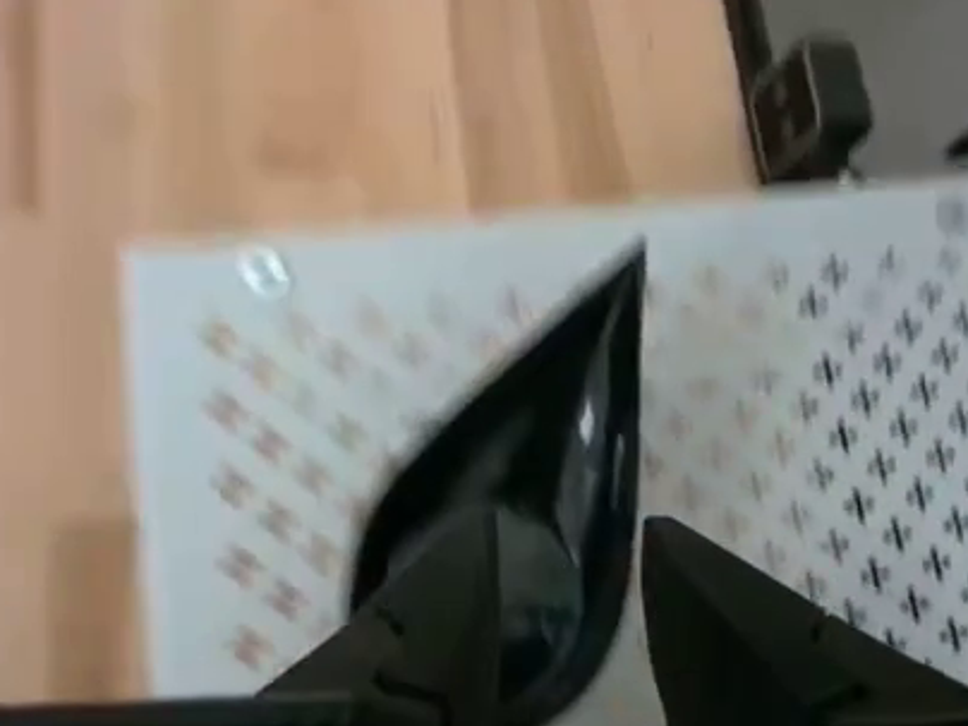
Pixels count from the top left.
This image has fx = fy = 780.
Question: In the approach direction, what's the distance between the fingertips and the glossy black teardrop plate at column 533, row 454? Give it in millimeters.
Answer: 36 millimeters

Question: Looking at the image, how far left or right of the fingertips is the glossy black teardrop plate? Give it in millimeters.
Answer: 6 millimeters left

